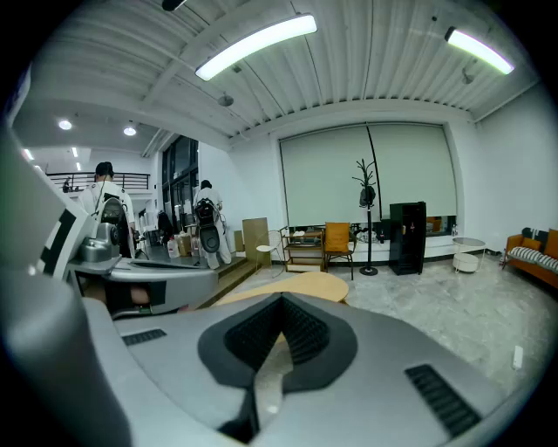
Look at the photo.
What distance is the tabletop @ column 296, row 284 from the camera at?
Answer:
1.06 m
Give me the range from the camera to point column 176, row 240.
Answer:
2.83 m
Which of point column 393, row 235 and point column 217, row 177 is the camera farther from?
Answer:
point column 217, row 177
